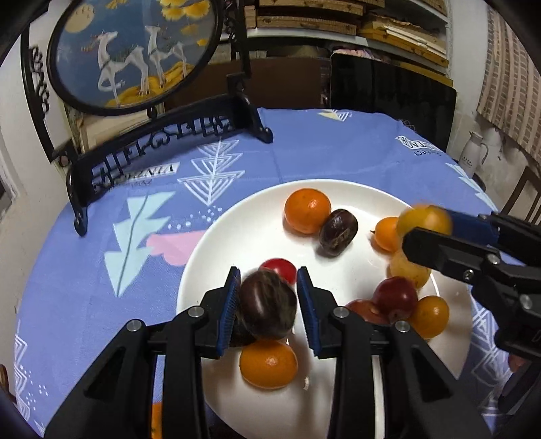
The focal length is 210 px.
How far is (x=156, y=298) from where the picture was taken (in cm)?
16.8

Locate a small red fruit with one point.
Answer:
(280, 269)

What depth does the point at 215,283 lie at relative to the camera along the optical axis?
161 millimetres

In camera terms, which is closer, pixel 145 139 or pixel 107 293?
pixel 107 293

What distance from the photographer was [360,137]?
38.1 cm

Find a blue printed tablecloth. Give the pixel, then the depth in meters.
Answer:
[338, 152], 0.340 meters

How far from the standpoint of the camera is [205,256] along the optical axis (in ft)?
0.54

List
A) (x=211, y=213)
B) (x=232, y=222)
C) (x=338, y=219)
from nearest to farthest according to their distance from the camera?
(x=338, y=219)
(x=232, y=222)
(x=211, y=213)

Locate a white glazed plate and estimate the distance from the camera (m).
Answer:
(216, 256), 0.172 m

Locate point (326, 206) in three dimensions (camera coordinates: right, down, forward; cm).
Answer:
(5.4, -1.5, 18.8)

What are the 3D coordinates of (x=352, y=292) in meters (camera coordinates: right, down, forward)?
(0.073, 0.061, 0.163)

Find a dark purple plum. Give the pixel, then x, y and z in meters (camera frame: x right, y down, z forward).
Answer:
(266,307), at (0.000, 0.040, 0.091)

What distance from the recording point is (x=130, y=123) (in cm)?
86.2

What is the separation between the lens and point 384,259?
0.18m

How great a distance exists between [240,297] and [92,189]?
36.2 cm

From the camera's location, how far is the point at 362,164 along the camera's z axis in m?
0.31

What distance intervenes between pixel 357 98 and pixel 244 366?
117.0 cm

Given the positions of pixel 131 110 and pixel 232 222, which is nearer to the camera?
pixel 232 222

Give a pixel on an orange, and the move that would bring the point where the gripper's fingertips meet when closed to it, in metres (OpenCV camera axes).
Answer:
(268,364), offset (0.001, 0.047, -0.032)

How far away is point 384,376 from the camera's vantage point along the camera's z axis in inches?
2.10

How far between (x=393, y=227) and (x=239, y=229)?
148 mm

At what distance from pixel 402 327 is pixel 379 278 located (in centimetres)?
12.0
